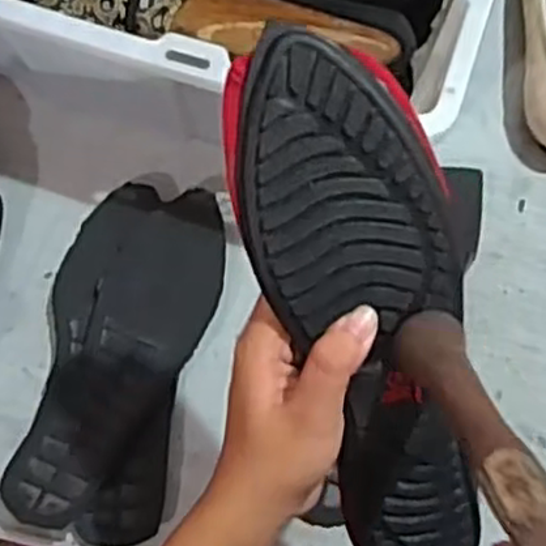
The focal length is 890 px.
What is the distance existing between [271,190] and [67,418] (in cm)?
31.2

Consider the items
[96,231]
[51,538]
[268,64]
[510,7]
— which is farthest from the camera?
[510,7]

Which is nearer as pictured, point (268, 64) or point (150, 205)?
point (268, 64)

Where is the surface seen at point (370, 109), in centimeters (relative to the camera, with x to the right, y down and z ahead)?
(3.7, -6.1, 33.8)

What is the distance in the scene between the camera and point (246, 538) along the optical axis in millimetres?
374

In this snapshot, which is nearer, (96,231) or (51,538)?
(51,538)

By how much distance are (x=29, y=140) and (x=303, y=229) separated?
405 mm

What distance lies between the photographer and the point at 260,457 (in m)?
0.364

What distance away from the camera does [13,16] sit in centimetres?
55.0

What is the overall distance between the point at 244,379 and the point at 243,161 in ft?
0.294

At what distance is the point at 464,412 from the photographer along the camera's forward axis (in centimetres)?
31.1

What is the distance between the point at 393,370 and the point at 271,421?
0.180ft

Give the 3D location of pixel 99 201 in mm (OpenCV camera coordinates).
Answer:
(-127, -52, 666)

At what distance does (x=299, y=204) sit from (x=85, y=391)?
1.010ft

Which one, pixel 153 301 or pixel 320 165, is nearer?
pixel 320 165

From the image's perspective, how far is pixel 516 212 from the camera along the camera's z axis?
2.168ft

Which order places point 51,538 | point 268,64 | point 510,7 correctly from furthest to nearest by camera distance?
point 510,7, point 51,538, point 268,64

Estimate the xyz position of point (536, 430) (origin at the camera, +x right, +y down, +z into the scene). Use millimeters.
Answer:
(183, 109, 604)

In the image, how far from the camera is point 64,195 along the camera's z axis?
0.674 metres

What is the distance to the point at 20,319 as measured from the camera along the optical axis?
0.641 m

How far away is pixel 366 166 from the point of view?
34.2 centimetres

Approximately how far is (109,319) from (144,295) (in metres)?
0.030

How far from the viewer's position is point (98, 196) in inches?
26.34
